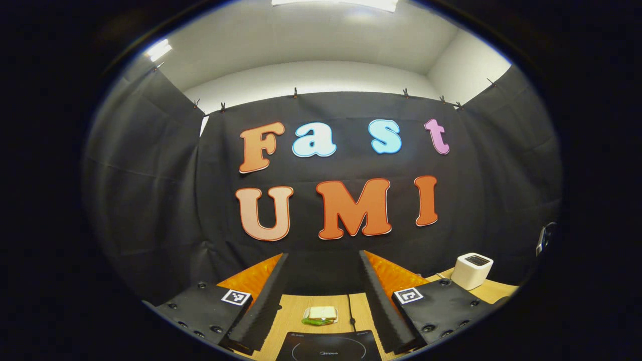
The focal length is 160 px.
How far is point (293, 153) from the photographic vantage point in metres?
0.744

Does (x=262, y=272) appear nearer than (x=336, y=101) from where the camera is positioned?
Yes

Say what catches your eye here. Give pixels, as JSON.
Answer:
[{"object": "cooktop", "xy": [328, 346]}]

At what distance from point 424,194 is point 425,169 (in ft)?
0.475

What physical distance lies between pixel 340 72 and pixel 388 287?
5.841ft

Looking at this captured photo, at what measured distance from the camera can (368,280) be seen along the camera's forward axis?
0.091 meters

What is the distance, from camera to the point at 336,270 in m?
0.641

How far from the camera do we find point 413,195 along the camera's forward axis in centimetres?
67.4

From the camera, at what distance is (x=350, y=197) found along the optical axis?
2.265 feet

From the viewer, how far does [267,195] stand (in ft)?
2.388

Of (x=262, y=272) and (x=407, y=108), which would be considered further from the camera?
(x=407, y=108)

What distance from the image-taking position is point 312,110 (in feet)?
2.623

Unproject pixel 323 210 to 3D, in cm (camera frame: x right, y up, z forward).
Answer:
(1.3, -13.6, 69.3)

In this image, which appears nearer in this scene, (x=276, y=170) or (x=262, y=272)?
(x=262, y=272)

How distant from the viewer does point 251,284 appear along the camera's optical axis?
8.1cm

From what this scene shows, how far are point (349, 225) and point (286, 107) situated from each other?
2.620 feet

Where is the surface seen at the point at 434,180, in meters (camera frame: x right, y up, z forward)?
(0.587, 0.016, 0.673)

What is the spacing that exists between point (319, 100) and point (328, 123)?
0.204 metres
